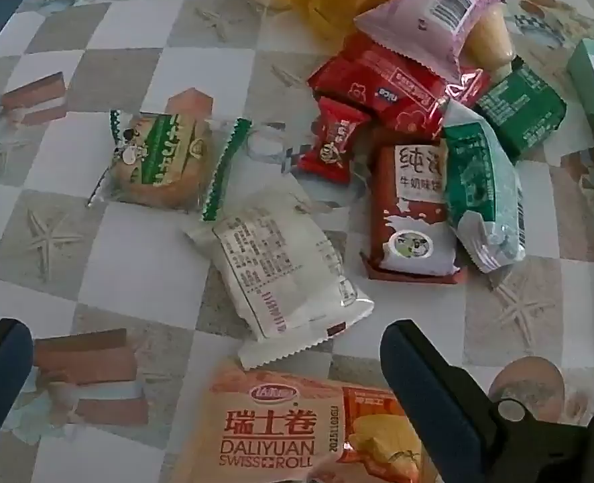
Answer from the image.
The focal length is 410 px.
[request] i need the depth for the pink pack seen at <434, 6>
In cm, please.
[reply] It's roughly 18.2 centimeters from the lens.
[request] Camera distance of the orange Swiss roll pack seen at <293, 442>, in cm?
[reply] It's about 13.9 centimeters away.
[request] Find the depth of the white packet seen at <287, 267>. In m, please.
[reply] 0.183 meters from the camera.
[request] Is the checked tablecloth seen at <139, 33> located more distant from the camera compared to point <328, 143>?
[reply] Yes.
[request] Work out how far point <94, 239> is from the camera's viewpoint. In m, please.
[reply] About 0.204 meters from the camera.
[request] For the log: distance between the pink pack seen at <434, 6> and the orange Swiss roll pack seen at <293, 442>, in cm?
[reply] Roughly 21.0 centimeters in a straight line.
